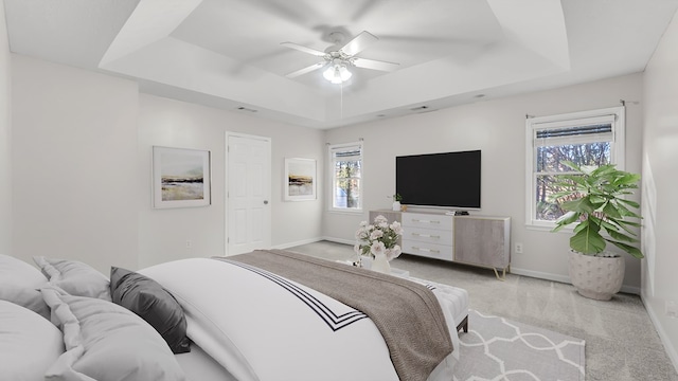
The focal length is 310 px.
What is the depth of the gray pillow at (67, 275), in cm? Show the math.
Edge pixels: (37, 266), (108, 278)
Real size ≈ 31.6 cm
Size in pixels = √((108 - 37)² + (278 - 266)²) = 72 px
Distance from the camera = focal length × real size / size in pixels = 310 × 31.6 / 72 = 136.1 cm
